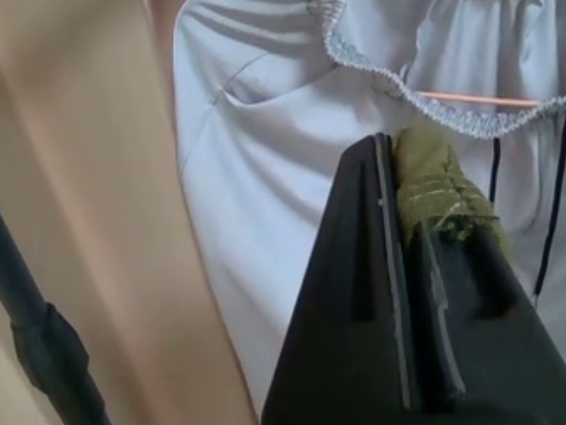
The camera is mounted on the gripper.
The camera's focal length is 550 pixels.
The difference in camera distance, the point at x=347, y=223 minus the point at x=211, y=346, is -59.8 centimeters.
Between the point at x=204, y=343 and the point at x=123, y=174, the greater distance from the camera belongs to the point at x=204, y=343.
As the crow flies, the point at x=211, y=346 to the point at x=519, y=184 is 45.0 centimeters.
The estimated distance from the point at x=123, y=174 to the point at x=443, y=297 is 48.9 centimeters.
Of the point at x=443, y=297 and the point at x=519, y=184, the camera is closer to the point at x=443, y=297.
